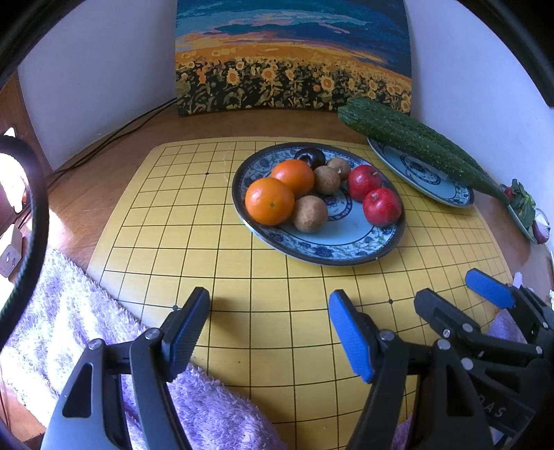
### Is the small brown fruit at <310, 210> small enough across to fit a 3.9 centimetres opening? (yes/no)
Yes.

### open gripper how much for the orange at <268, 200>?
3.3 centimetres.

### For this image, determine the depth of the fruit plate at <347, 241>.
14.8 centimetres.

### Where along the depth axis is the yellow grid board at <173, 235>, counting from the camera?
15.3 centimetres.

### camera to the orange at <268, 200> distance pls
13.2 centimetres.

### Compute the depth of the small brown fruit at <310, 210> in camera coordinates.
13.6 centimetres.

